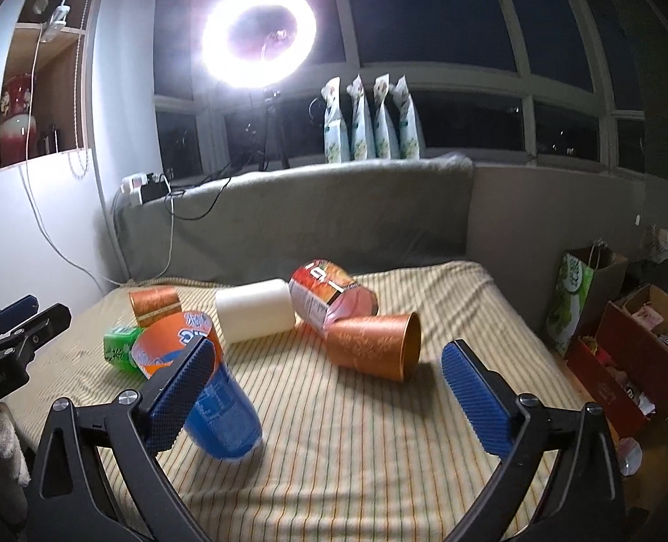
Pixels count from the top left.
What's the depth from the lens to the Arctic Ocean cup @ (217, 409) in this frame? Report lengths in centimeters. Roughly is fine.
16 centimeters
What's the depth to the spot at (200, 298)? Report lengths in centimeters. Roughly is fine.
47 centimeters
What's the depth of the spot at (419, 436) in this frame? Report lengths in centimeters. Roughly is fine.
20 centimeters
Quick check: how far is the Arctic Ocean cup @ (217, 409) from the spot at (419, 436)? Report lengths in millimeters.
162 millimeters
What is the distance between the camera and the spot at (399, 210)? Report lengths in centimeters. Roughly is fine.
49 centimeters
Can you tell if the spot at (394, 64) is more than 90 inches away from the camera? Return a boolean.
False
